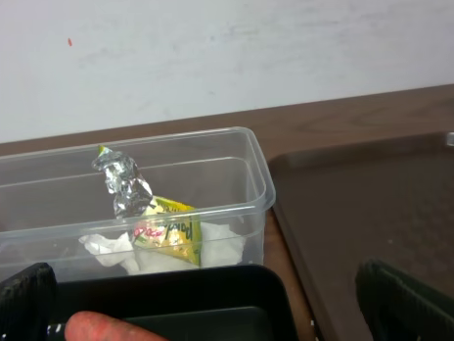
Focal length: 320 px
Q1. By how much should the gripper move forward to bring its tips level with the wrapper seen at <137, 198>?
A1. 7.8 inches

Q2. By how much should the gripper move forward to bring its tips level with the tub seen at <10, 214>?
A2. 9.4 inches

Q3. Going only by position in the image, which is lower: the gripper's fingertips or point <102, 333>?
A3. point <102, 333>

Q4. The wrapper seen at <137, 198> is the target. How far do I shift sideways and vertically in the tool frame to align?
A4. left by 2.7 inches and down by 3.8 inches

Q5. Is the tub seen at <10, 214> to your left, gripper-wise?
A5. yep

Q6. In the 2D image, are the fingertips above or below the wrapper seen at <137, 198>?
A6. below

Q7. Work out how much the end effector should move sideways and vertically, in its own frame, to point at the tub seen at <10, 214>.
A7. left by 9.2 inches and down by 5.7 inches

